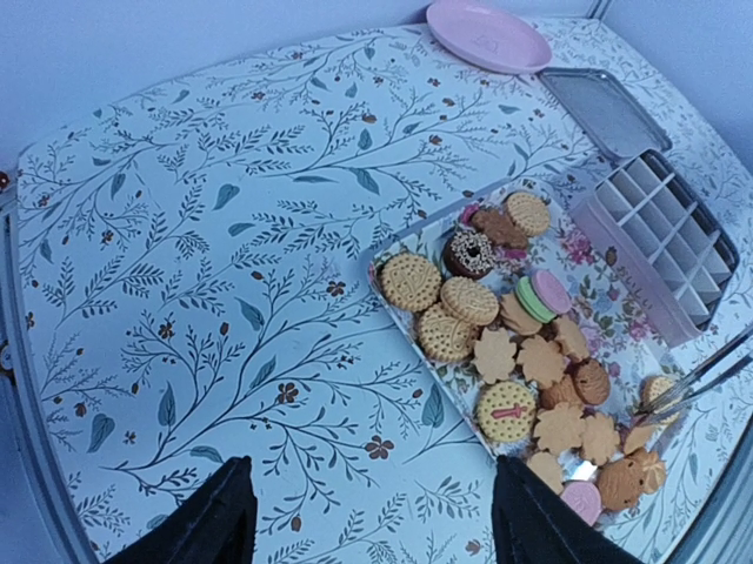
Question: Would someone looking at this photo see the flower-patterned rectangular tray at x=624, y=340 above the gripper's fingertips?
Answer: yes

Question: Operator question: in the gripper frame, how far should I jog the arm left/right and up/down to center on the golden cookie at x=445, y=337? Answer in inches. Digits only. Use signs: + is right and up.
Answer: (+2.1, -3.1)

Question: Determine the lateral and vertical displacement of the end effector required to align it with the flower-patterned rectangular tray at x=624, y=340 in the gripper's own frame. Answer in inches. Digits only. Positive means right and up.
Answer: (+9.3, -4.2)

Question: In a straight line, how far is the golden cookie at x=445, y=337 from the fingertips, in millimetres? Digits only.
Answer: 206

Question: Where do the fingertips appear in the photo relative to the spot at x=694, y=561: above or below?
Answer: above

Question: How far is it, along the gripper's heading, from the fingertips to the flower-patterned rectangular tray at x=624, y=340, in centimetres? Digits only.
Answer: 20.7

